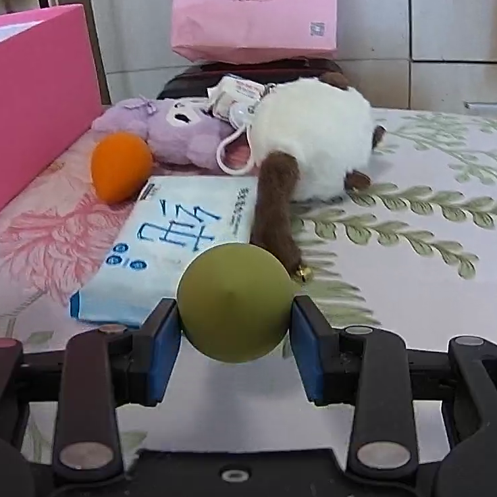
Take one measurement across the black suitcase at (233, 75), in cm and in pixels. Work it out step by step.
Physical size ≈ 32.7 cm
Edges: (163, 87), (330, 59)
Size in pixels = √((330 − 163)² + (87 − 59)²) = 169 px
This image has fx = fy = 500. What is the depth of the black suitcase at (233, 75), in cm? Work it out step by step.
Distance = focal length × physical size / size in pixels = 500 × 32.7 / 169 = 96.7 cm
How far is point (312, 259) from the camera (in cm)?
25.4
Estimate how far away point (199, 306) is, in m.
0.131
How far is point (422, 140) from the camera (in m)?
0.360
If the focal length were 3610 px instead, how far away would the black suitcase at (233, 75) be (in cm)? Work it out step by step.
Distance = focal length × physical size / size in pixels = 3610 × 32.7 / 169 = 698.5 cm
